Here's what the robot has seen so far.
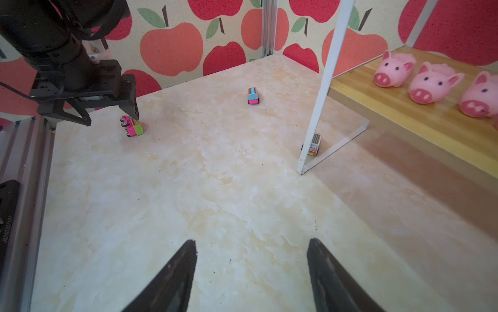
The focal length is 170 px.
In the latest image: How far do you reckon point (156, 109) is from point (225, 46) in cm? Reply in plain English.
Best guess: 33.5cm.
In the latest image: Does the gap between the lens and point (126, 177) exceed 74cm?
Nope.
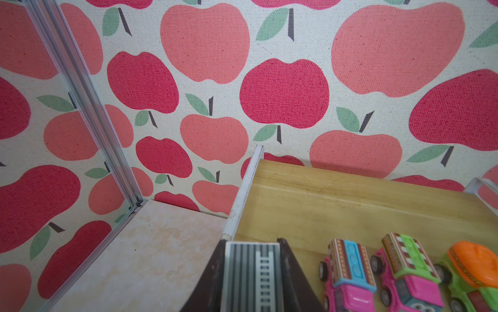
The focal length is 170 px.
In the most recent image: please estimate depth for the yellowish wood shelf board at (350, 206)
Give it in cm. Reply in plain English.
It's 21.1cm away.
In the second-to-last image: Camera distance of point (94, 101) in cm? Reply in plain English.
I'd say 26.1cm.
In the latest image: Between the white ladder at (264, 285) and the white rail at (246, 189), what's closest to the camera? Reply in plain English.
The white ladder, by the look of it.
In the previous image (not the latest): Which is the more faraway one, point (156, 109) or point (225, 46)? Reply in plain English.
I'd go with point (225, 46).
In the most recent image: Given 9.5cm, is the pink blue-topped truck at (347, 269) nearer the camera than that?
Nope.
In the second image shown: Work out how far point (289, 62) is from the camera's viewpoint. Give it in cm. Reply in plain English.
Close to 33.8cm.
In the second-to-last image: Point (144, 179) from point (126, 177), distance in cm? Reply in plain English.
Roughly 3.7cm in a straight line.
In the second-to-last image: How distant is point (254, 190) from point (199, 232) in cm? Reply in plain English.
Roughly 10.4cm in a straight line.
